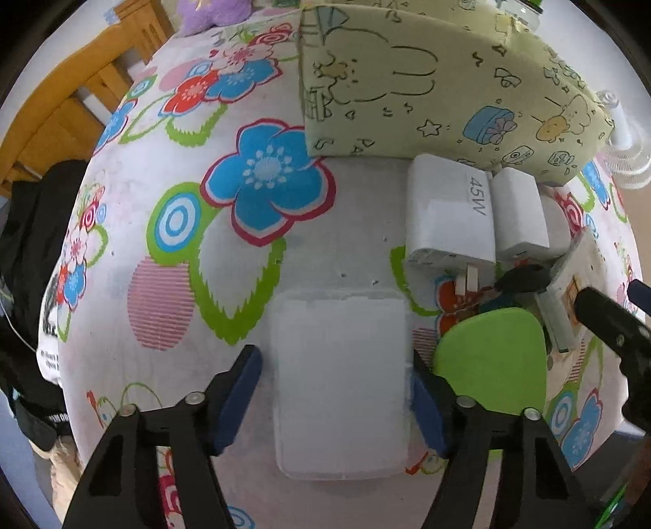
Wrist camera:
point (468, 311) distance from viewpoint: 12.4 centimetres.
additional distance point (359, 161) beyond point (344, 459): 4.7 centimetres.
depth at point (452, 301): 12.5 centimetres.
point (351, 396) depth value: 9.9 centimetres.
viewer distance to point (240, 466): 11.0 centimetres.
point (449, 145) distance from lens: 11.8 centimetres.
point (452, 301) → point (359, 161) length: 9.9 centimetres.
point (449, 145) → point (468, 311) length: 9.8 centimetres.
